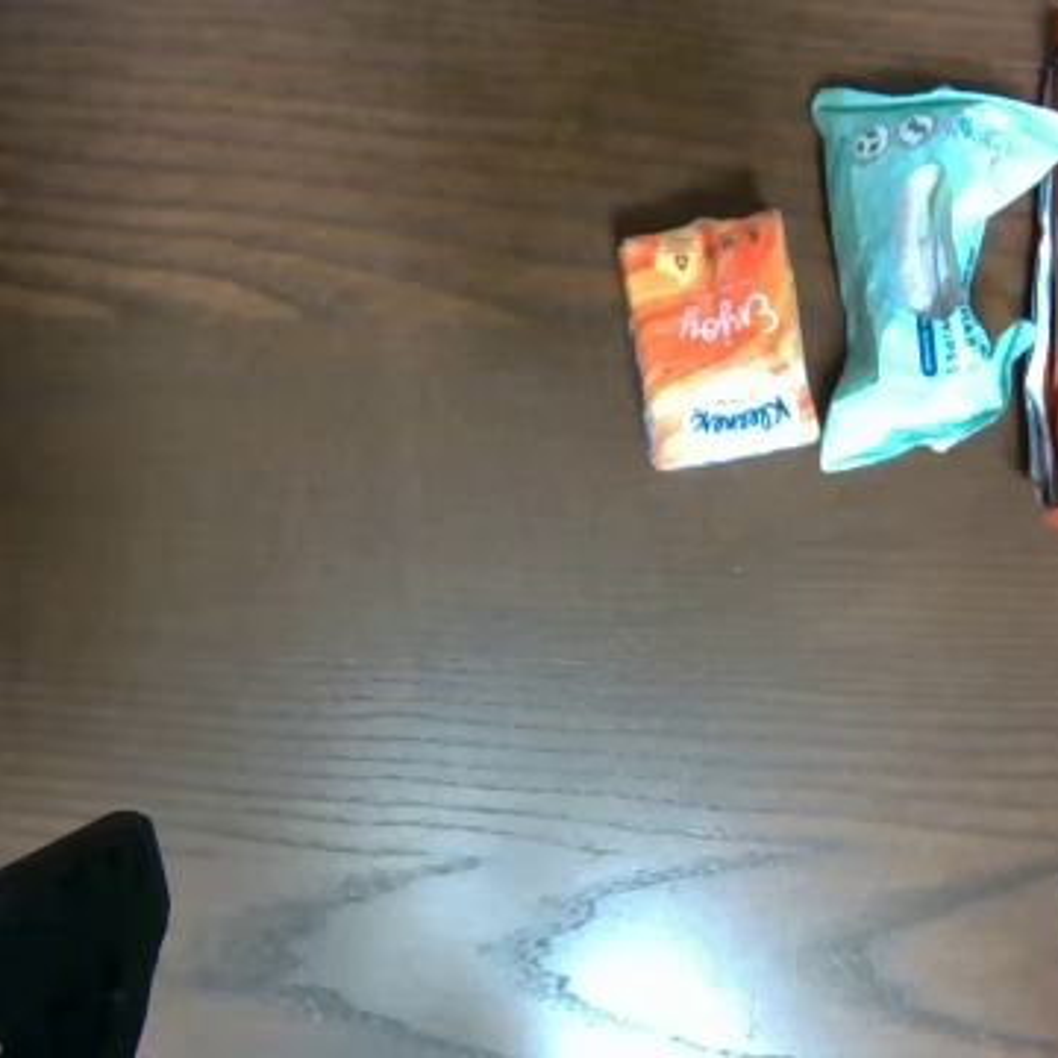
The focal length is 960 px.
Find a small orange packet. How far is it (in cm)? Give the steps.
Location: (703, 268)
Endpoints: (696, 225), (737, 456)
Span in the image = √((737 - 696)² + (456 - 225)²) = 235 px
True span ≈ 7.4 cm
Depth = focal length × true span / span in the image = 960 × 7.4 / 235 = 30.2 cm
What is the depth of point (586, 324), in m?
0.323
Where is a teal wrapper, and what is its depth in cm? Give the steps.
Location: (944, 151)
Endpoints: (947, 89), (955, 442)
Span in the image = √((955 - 947)² + (442 - 89)²) = 353 px
True span ≈ 10.7 cm
Depth = focal length × true span / span in the image = 960 × 10.7 / 353 = 29.1 cm
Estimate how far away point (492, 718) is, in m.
0.325
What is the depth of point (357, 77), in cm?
31.7
